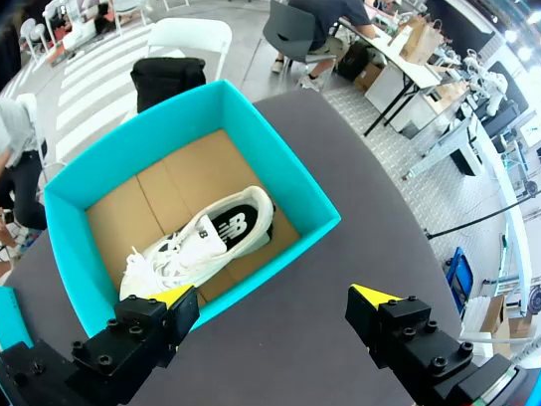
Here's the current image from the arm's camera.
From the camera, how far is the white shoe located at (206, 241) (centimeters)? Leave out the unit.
25
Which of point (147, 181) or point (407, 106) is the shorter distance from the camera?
point (147, 181)
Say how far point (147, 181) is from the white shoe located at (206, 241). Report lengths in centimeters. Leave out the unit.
22
